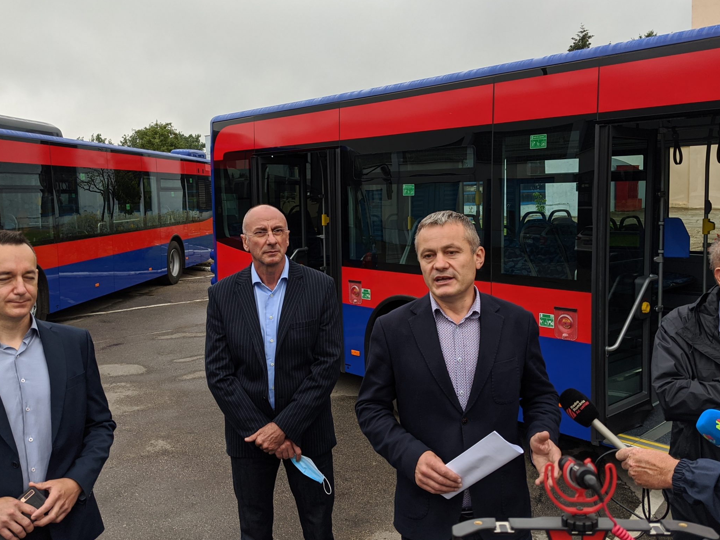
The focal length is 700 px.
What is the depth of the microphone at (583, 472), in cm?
73.3
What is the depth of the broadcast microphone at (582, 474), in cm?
73.3
